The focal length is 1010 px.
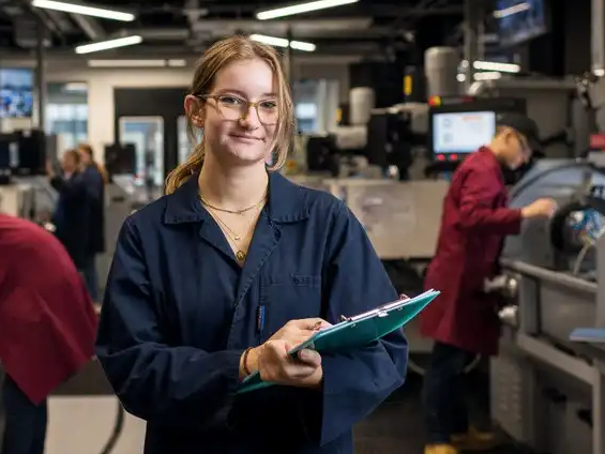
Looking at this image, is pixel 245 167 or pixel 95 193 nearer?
pixel 245 167

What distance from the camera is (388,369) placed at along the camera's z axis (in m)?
1.69

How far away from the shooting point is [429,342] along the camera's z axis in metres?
6.85

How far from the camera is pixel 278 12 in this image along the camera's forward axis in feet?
35.3

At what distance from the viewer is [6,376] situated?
387 cm

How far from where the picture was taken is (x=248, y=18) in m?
13.6

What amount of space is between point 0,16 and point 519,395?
34.0 feet

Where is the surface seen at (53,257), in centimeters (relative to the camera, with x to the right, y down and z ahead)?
(-99, 12, 395)

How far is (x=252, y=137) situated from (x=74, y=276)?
250cm

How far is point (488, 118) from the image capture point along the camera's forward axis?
6.26m

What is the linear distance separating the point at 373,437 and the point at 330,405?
154 inches

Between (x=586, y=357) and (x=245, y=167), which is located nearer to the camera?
(x=245, y=167)

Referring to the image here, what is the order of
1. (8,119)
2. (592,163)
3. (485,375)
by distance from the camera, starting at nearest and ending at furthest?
1. (592,163)
2. (485,375)
3. (8,119)

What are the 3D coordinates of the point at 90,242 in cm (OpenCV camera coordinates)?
(-213, 16, 997)

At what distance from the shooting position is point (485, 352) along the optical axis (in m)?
4.78

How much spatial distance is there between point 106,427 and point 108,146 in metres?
8.83

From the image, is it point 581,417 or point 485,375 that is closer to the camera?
point 581,417

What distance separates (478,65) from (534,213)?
941 centimetres

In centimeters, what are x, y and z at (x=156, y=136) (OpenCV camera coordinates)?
(-244, -152, 1672)

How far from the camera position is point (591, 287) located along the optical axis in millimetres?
3881

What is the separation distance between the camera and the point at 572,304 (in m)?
4.29

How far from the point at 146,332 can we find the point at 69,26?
13.0 metres

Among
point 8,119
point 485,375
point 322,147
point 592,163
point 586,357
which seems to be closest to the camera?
point 586,357
